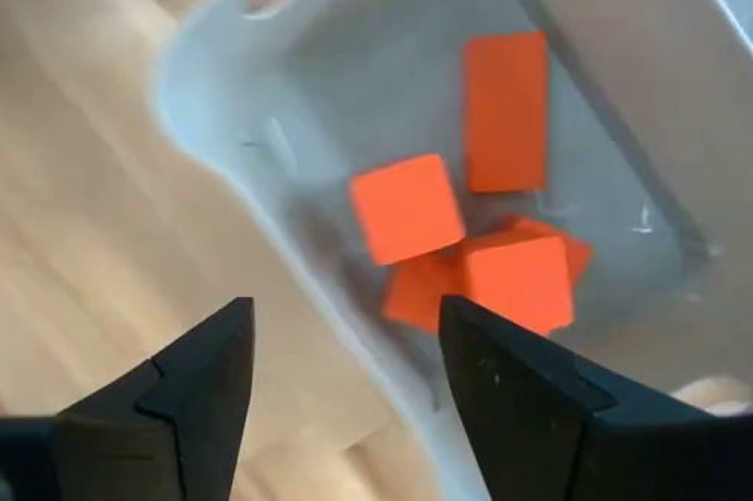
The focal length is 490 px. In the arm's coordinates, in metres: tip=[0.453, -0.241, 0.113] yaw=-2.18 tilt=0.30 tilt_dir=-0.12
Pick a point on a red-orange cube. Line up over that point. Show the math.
Red-orange cube: pixel (402, 194)
Going straight down, the gripper lands at: (364, 249)
Error right in the image ≈ 0.013 m
Error up in the image ≈ 0.026 m
Image right, in the arm's axes = (cos(yaw), sin(yaw)) = (cos(-2.18), sin(-2.18)) = (-0.572, -0.820)
Image up, in the arm's axes = (-sin(yaw), cos(yaw)) = (0.820, -0.572)
Move = error right × image right + error up × image up = 0.013 × (-0.572, -0.820) + 0.026 × (0.820, -0.572) = (0.014, -0.026) m
Target = tip + move = (0.453, -0.241) + (0.014, -0.026) = (0.467, -0.267) m
Distance to move = √(0.014² + (-0.026)²) = 0.030 m
Already lined up (within 0.02 m)? 0.030 ≥ 0.02, so no
